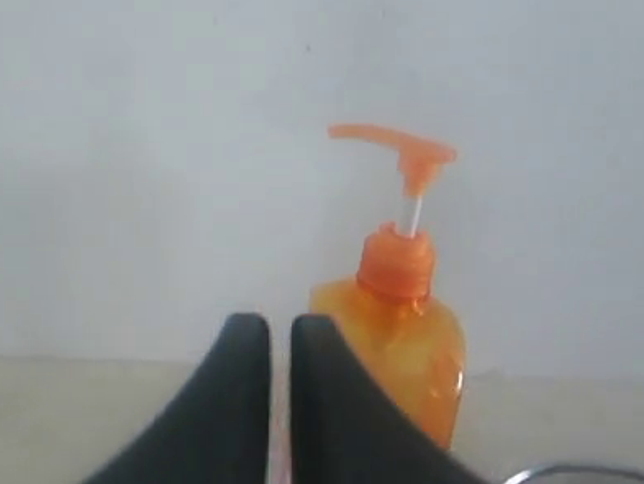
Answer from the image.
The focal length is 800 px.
Prompt: With the spot at pixel (261, 20) as zero, what's the depth of the spot at pixel (571, 207)? Report lengths in mm. Leave out the unit.
Response: 124

Prompt: How far are the spot at pixel (133, 115) and the spot at pixel (15, 355) from each other? Report lengths in mm. Leave out the unit.
Response: 225

Prompt: Camera-to-spot at pixel (15, 355) range? Report lengths in mm. Leave out the unit.
Response: 652

Prompt: How far off is the spot at pixel (454, 77) from whoever took this picture? Report lengths in mm. Leave out the unit.
Response: 615

Prompt: I'm checking: the spot at pixel (133, 115) further than 800 mm from the camera?
Response: no

